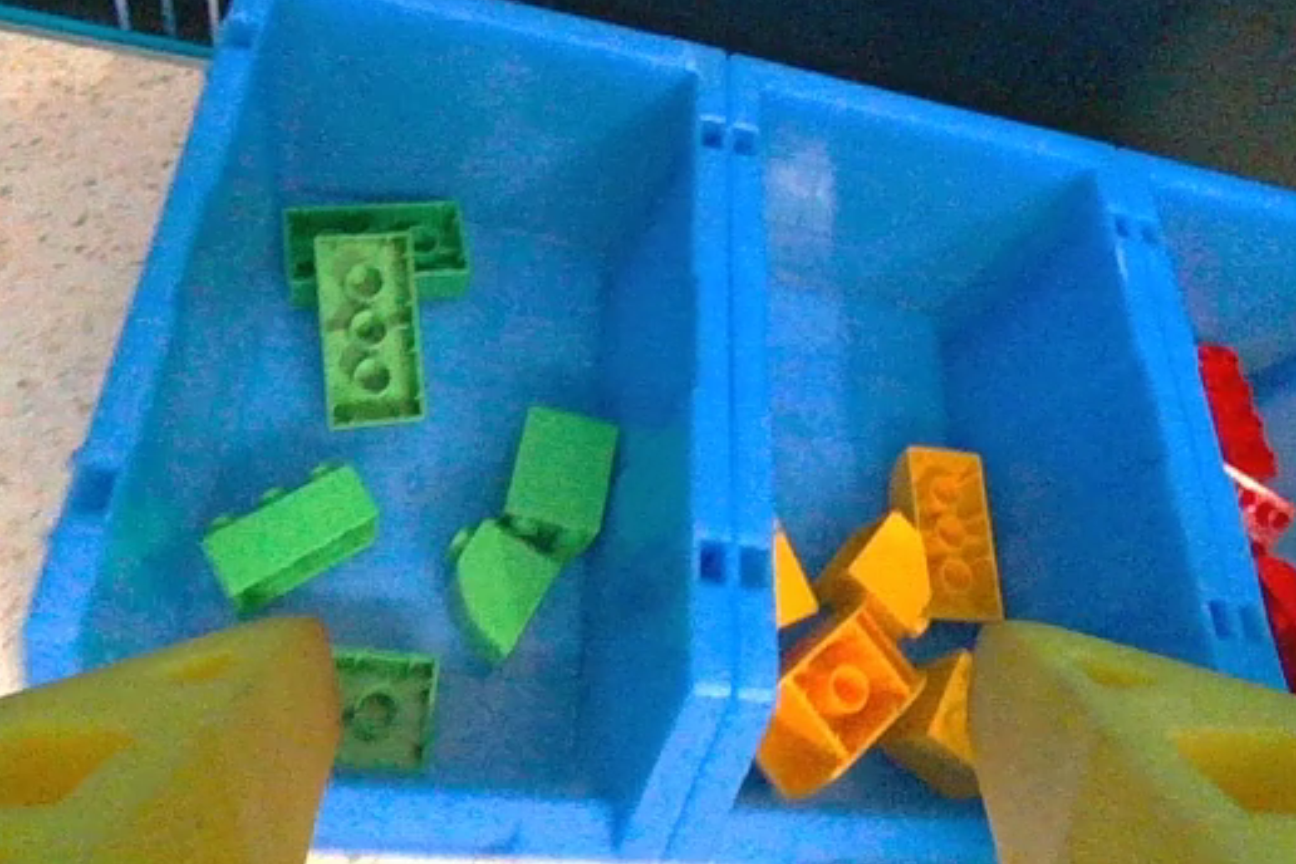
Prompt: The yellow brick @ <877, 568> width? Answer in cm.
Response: 3 cm.

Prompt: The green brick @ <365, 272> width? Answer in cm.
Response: 3 cm.

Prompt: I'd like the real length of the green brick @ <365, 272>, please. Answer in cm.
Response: 7 cm.

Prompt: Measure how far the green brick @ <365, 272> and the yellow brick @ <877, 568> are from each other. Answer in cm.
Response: 20 cm.

